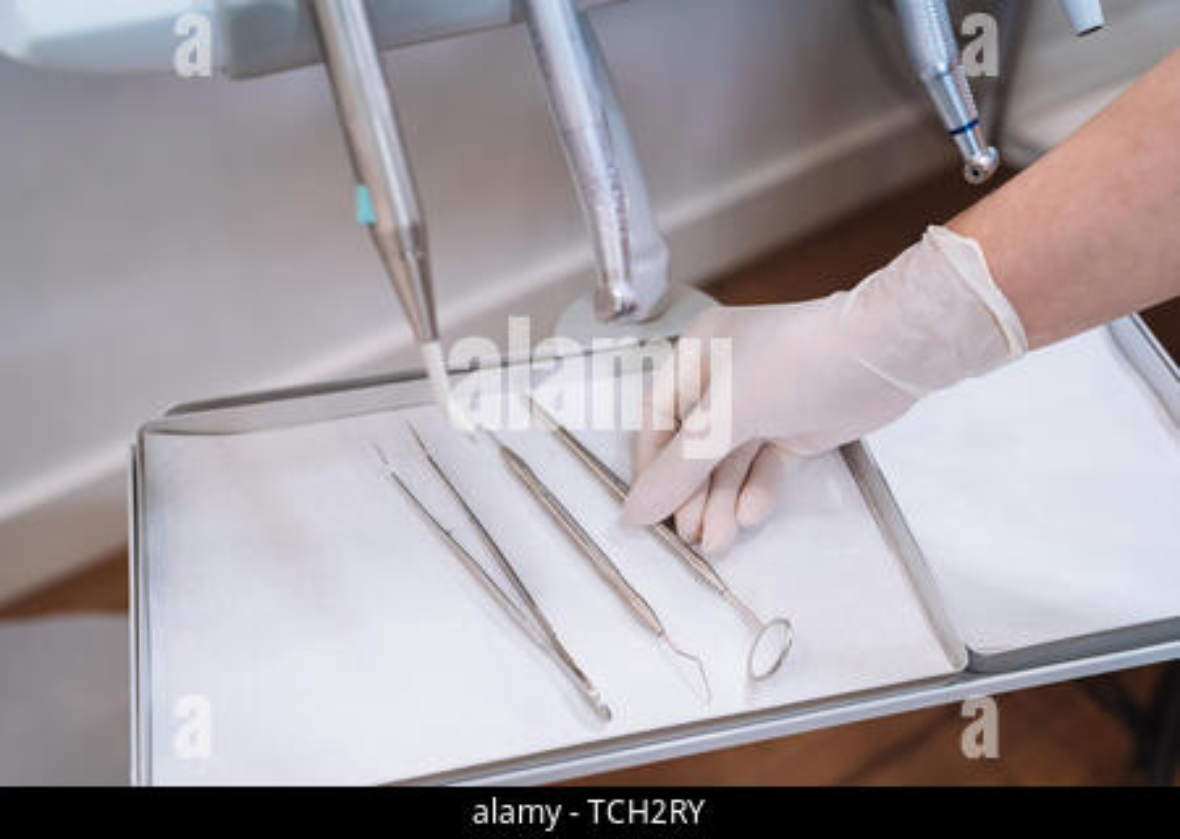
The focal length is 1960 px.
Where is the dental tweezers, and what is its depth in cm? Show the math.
Location: (494, 588)
Edge pixels: (378, 447), (609, 719)
Apparent size = √((609 - 378)² + (719 - 447)²) = 357 px
True size ≈ 14.5 cm
Distance = focal length · true size / apparent size = 1960 · 14.5 / 357 = 79.6 cm
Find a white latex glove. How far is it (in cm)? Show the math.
Location: (808, 381)
Edge pixels: (625, 507), (992, 281)
Apparent size = √((992 - 625)² + (507 - 281)²) = 431 px
True size ≈ 18.3 cm
Distance = focal length · true size / apparent size = 1960 · 18.3 / 431 = 83.2 cm
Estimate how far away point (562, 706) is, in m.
0.78
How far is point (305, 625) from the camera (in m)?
0.80
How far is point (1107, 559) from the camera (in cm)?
82.4
